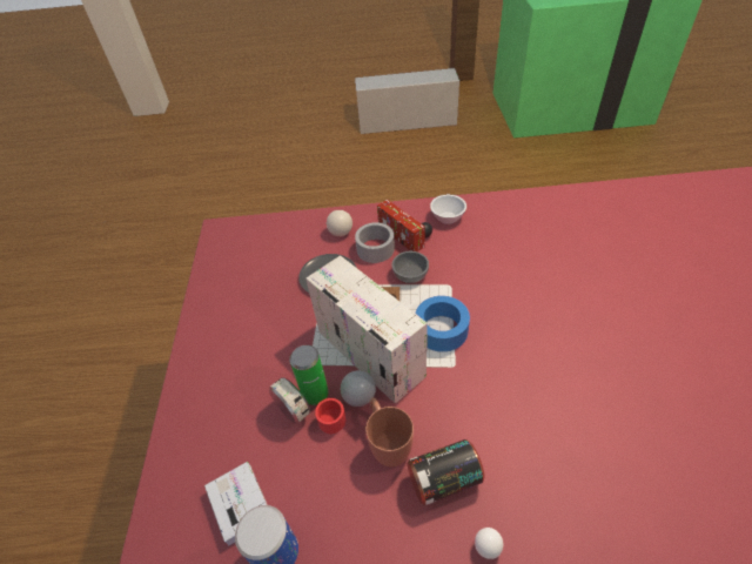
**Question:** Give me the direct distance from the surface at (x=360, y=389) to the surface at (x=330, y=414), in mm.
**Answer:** 82 millimetres

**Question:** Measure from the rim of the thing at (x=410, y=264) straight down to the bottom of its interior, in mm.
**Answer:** 30 millimetres

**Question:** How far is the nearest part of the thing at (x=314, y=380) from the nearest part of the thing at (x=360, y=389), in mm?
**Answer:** 28 millimetres

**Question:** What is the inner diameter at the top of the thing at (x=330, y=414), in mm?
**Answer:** 44 millimetres

